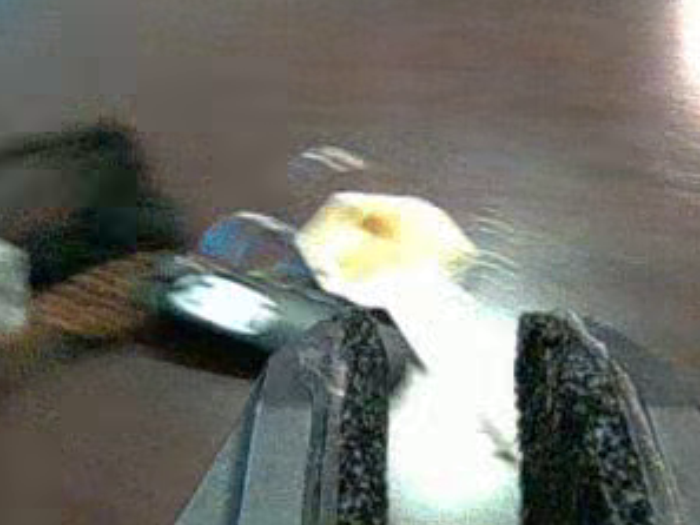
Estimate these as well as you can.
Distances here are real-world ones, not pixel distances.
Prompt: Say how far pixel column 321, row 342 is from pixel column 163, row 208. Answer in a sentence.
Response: Measured point to point, pixel column 321, row 342 and pixel column 163, row 208 are 66 mm apart.

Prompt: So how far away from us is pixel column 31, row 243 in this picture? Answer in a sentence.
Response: Judging by eye, pixel column 31, row 243 is 147 mm from the camera.

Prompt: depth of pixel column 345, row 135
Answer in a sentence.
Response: The estimated depth of pixel column 345, row 135 from the camera is 159 mm.

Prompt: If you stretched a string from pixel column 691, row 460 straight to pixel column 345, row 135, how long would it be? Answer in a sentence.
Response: The direct distance between pixel column 691, row 460 and pixel column 345, row 135 works out to 94 mm.

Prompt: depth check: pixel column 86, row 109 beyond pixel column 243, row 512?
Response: Yes

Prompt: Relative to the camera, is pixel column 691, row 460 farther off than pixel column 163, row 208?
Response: No

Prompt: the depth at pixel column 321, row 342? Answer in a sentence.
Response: Pixel column 321, row 342 lies at roughly 93 mm from the camera.

